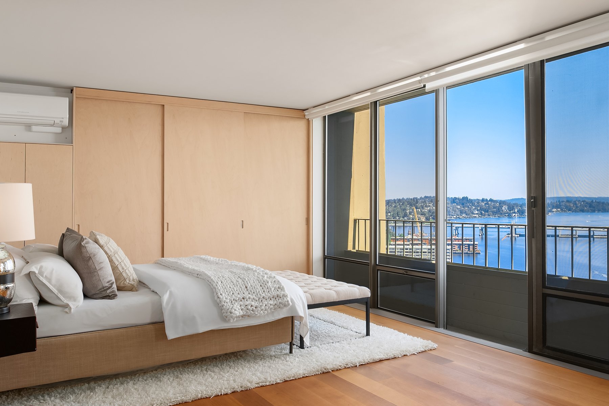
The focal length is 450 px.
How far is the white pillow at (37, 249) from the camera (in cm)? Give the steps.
Opposite edges: (21, 248), (58, 250)
Actual size ≈ 27.8 cm
Size in the image = sqrt((58 - 21)^2 + (250 - 248)^2) = 37 px
Depth = focal length * actual size / size in the image = 450 * 27.8 / 37 = 338.1 cm
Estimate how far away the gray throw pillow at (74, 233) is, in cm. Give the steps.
Opposite edges: (78, 232), (57, 254)
Actual size ≈ 22.1 cm
Size in the image = sqrt((78 - 57)^2 + (254 - 232)^2) = 30 px
Depth = focal length * actual size / size in the image = 450 * 22.1 / 30 = 331.5 cm
